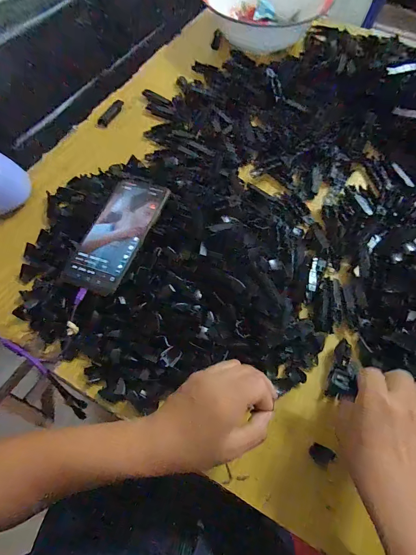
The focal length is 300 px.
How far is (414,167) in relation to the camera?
0.47 meters

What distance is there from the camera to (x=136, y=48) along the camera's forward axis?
1066 mm

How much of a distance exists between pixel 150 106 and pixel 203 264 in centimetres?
35.7

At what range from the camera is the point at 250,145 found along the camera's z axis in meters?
0.50

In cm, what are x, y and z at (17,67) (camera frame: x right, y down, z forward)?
(-47.6, -51.5, 79.7)

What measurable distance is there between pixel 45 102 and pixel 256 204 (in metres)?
0.78

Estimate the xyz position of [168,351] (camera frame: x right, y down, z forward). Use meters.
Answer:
(-0.044, 0.082, 0.325)

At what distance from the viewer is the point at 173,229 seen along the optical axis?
385 mm

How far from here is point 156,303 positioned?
346mm

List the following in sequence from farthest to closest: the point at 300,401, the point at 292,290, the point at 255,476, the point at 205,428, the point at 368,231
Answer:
the point at 368,231
the point at 292,290
the point at 300,401
the point at 255,476
the point at 205,428

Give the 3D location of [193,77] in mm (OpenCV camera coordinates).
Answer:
(-28, -362, 589)

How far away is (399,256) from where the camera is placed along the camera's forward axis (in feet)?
1.25

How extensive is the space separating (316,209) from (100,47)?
2.882ft

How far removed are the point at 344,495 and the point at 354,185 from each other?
409 millimetres

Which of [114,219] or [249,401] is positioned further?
[114,219]

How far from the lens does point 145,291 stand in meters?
0.35

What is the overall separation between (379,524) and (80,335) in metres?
0.33

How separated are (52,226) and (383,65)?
54.9cm

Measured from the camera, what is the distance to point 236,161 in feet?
1.60

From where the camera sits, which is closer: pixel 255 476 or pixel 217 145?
pixel 255 476

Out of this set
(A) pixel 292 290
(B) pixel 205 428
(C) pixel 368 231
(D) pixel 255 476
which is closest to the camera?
(B) pixel 205 428

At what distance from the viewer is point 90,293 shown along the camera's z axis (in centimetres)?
35.1

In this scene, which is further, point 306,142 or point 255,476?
point 306,142
